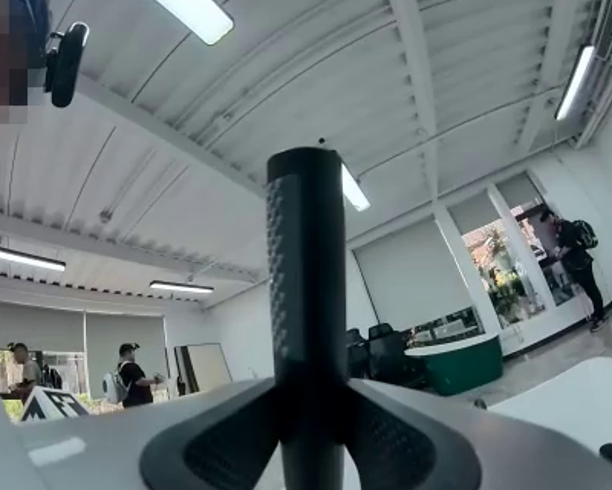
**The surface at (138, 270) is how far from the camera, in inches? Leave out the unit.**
129.1

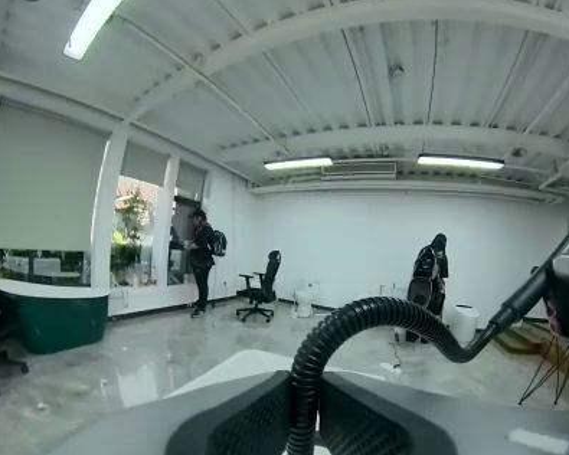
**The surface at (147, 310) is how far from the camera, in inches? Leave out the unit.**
110.5

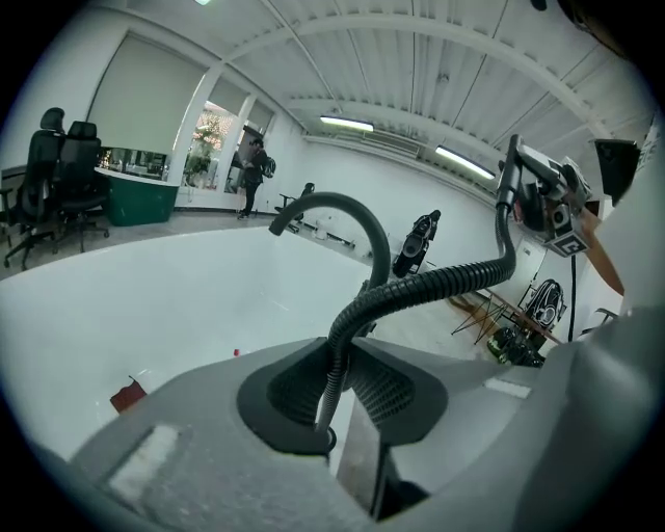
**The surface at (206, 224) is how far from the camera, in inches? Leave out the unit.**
79.7

